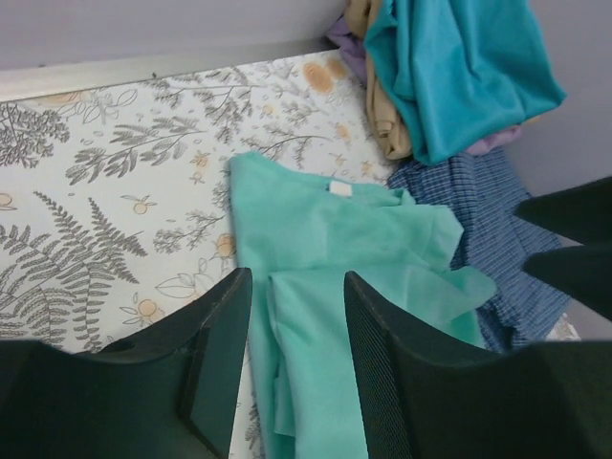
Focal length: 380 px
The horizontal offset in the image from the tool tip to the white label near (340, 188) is 0.04m right.
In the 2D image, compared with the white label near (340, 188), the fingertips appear lower.
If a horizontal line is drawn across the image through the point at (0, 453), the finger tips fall above it.
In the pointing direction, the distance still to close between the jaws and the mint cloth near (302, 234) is 0.11m.
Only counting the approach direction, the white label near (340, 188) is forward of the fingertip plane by 0.18m.
